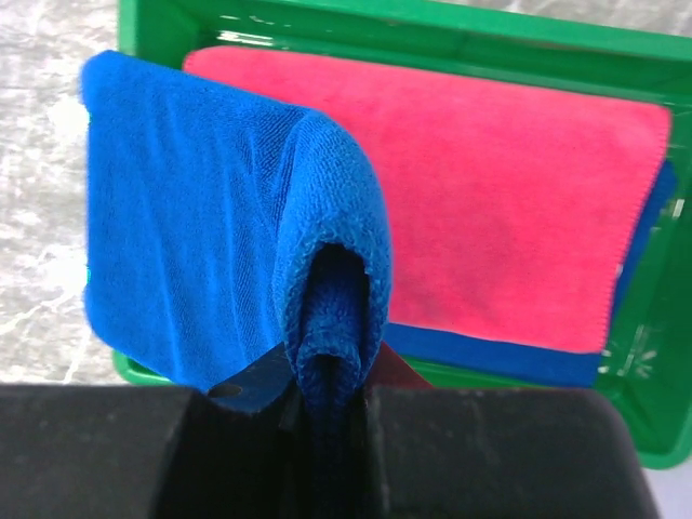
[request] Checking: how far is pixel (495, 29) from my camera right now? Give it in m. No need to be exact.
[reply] Close to 0.22 m.
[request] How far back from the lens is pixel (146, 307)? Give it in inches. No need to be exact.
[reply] That's 8 in.
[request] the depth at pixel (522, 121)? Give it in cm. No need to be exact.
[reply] Roughly 25 cm from the viewpoint.
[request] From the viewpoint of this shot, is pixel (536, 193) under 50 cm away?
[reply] yes
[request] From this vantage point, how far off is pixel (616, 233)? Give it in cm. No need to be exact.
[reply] I'd estimate 26 cm.
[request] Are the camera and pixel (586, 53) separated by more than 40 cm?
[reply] no
